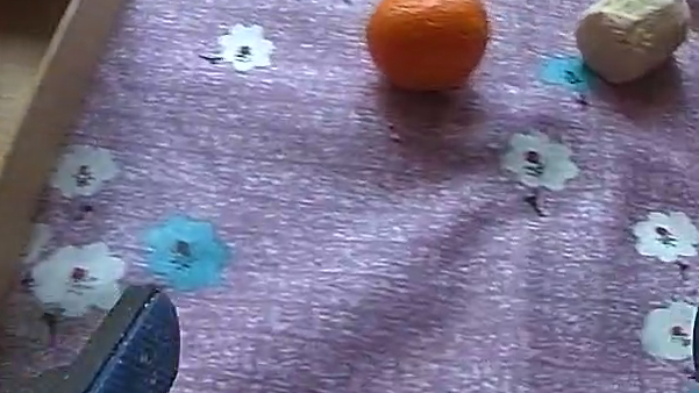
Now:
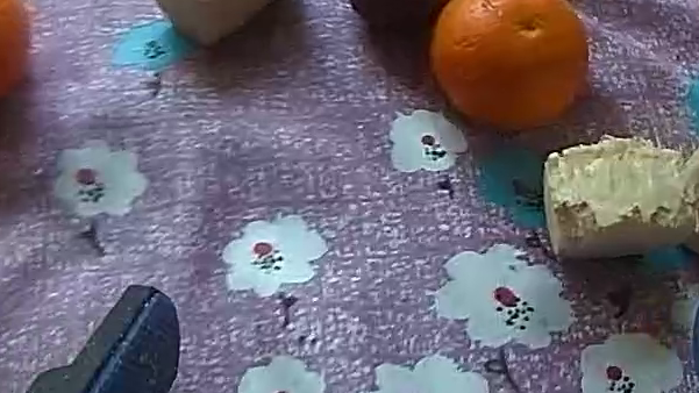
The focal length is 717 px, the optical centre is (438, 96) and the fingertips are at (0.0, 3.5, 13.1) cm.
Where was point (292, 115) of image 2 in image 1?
[677, 145]
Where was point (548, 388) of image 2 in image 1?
out of view
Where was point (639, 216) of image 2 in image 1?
out of view
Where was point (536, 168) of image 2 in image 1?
out of view
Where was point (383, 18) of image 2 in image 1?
out of view
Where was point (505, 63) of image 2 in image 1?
out of view
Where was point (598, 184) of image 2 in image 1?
out of view
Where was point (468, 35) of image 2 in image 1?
out of view
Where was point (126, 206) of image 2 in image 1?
[560, 184]
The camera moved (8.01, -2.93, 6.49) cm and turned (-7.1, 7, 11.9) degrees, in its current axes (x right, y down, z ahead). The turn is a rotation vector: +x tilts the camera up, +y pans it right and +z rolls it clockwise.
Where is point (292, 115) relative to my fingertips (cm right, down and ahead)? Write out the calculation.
Same point in image 1: (677, 145)
Lens distortion: small
Without the rotation = (677, 145) rotated by (7.1, -7, -11.9) degrees = (580, 16)
Disparity in x = 580 − 292 = 288 px
Pixels from centre = 580 − 438 = 142 px
Depth = (focal length × move right − pixels from centre × move ahead) / disparity = (717 × 8.01 − 142 × 6.49) / 288 = (5743.17 − 921.58) / 288 = 4821.59 / 288 = 16.7 cm
Right of the camera = (x − centre x) × depth / focal length = (292 − 438) × 16.7 / 717 = -3.4 cm
Down from the camera = (y − centre y) × depth / focal length = (115 − 96) × 16.7 / 717 = 0.4 cm
Offset = (right, down, depth) − fingertips = (-3.4, 0.4, 16.7) − (0.0, 3.5, 13.1) = (-3.4, -3.1, 3.6) cm
If I closed now, would that point be between the fingertips? no
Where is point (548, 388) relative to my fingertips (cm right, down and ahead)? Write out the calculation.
Same point in image 1: out of view, so can't triangulate
Depth by eye ≈ 12.9 cm
Right of the camera ≈ 2.1 cm
Down from the camera ≈ 5.6 cm
Offset = (right, down, depth) − fingertips = (2.1, 5.6, 12.9) − (0.0, 3.5, 13.1) = (2.1, 2.1, -0.2) cm
If I closed now, would that point be between the fingertips? no
